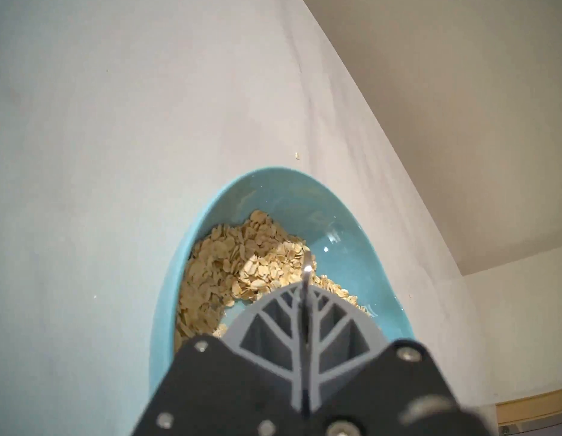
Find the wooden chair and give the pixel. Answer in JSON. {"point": null}
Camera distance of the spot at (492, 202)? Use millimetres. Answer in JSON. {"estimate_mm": 996}
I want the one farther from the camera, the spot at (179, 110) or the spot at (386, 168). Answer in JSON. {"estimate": "spot at (386, 168)"}
